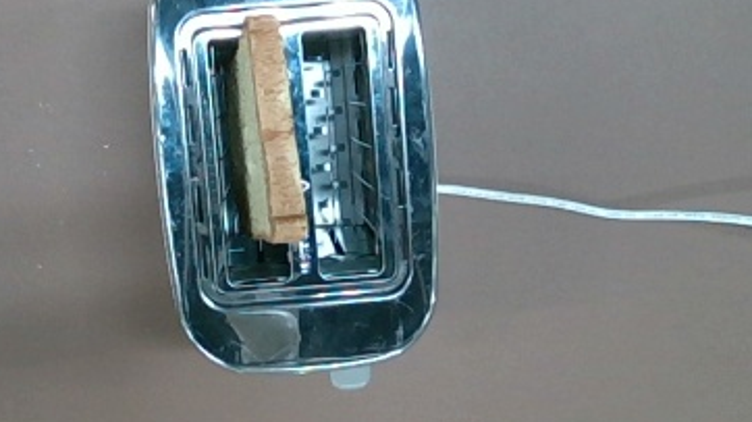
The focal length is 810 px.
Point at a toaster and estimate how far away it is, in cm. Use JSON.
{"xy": [298, 329], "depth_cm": 45.8}
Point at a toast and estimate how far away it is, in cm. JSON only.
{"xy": [273, 127], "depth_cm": 36.2}
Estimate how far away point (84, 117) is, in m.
0.626
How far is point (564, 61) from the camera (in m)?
0.619
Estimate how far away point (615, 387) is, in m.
0.642
